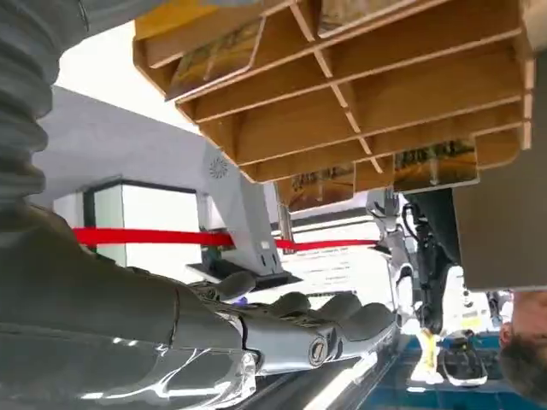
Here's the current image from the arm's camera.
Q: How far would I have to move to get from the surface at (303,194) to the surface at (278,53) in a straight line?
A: 11.3 cm.
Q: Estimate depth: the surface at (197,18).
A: 20.3 cm.
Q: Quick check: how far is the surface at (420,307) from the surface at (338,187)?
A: 220.3 cm.
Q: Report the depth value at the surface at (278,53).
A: 20.0 cm.
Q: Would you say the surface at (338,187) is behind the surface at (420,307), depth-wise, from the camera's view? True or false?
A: False.
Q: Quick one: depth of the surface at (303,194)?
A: 28.3 cm.
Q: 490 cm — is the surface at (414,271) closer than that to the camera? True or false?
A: True.
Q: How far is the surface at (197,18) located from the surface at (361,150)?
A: 13.6 cm.
